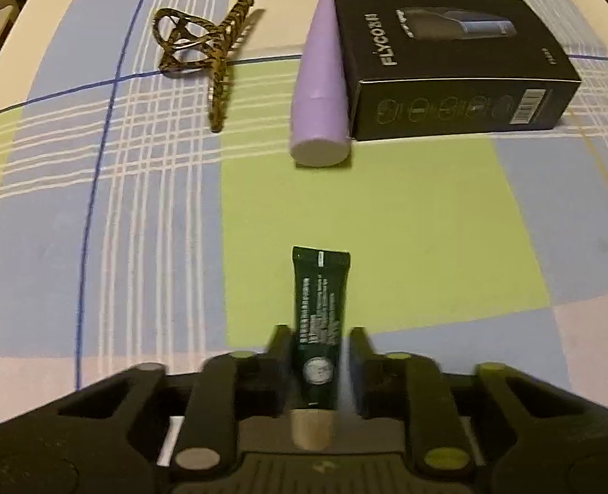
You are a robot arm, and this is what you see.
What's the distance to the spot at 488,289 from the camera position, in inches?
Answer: 7.0 inches
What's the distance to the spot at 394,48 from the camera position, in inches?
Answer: 7.3 inches
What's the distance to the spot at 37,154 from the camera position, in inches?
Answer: 8.6 inches
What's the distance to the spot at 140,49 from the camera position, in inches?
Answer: 9.7 inches
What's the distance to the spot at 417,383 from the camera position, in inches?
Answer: 3.4 inches
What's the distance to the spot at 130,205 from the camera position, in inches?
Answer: 7.9 inches
